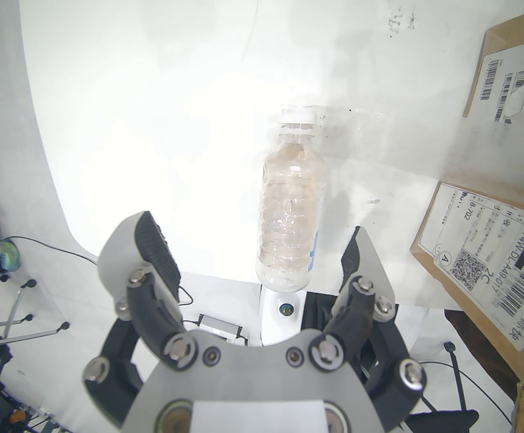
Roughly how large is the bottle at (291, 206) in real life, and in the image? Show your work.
Physical size ≈ 17.8 cm
Endpoints: (284, 292), (300, 108)
Apparent size = sqrt((300 - 284)^2 + (292 - 108)^2) = 185 px
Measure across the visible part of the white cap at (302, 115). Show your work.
Physical size ≈ 2.8 cm
Endpoints: (281, 114), (315, 116)
Apparent size = sqrt((315 - 281)^2 + (116 - 114)^2) = 34 px
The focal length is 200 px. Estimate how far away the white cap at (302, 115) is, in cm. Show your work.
Distance from the camera = focal length * physical size / apparent size = 200 * 2.8 / 34 = 16.5 cm
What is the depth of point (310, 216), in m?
0.18
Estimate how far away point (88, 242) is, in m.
0.30
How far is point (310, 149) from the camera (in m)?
0.18
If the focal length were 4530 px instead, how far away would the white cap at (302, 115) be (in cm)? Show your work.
Distance from the camera = focal length * physical size / apparent size = 4530 * 2.8 / 34 = 373.1 cm
